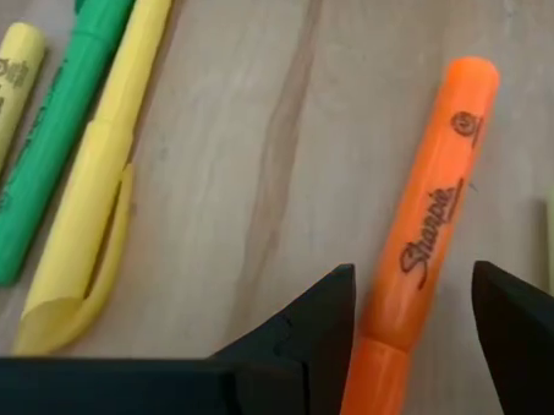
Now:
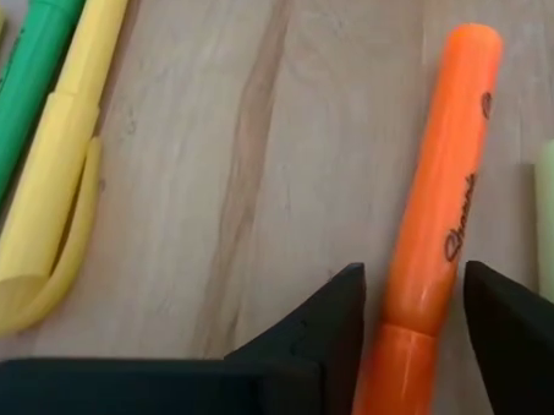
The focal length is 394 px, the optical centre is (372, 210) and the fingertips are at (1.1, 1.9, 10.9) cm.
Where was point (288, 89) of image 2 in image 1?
[312, 121]
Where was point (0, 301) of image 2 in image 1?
[39, 323]
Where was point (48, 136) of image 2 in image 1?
[86, 164]
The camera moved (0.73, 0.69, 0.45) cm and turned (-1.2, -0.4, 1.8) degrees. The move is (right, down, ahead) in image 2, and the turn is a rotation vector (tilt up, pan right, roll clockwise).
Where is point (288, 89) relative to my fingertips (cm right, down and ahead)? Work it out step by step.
In image 1: (312, 121)
Lens distortion: small
Corrected for the turn = (312, 121) rotated by (1.2, 0.4, -1.8) degrees = (312, 114)
Parallax in y = 114 - 89 = 25 px
Pixels from centre = 114 - 210 = -96 px
Depth = (focal length · move down - pixels from centre · move ahead) / parallax = (394 · 0.69 - (-96) · 0.45) / 25 = (271.86 - (-43.2)) / 25 = 315.06 / 25 = 12.6 cm
Right of the camera = (x - centre x) · depth / focal length = (288 - 372) · 12.6 / 394 = -2.7 cm
Down from the camera = (y - centre y) · depth / focal length = (89 - 210) · 12.6 / 394 = -3.9 cm
From the fingertips = (right, down, depth) - fingertips = (-2.7, -3.9, 12.6) - (1.1, 1.9, 10.9) = (-3.8, -5.8, 1.7) cm
Is that point where the fingertips would close? no
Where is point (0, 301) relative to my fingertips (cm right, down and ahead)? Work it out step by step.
In image 1: (39, 323)
Lens distortion: small
Corrected for the turn = (39, 323) rotated by (1.2, 0.4, -1.8) degrees = (49, 324)
Parallax in x = 49 - 0 = 49 px
Pixels from centre = 49 - 372 = -323 px
Depth = (focal length · move right - pixels from centre · move ahead) / parallax = (394 · 0.73 - (-323) · 0.45) / 49 = (287.62 - (-145.35)) / 49 = 432.97 / 49 = 8.8 cm
Right of the camera ≈ -8.5 cm
Down from the camera ≈ 2.1 cm
From the fingertips = (right, down, depth) - fingertips = (-8.5, 2.1, 8.8) - (1.1, 1.9, 10.9) = (-9.6, 0.2, -2.1) cm
Is that point where the fingertips would close? no
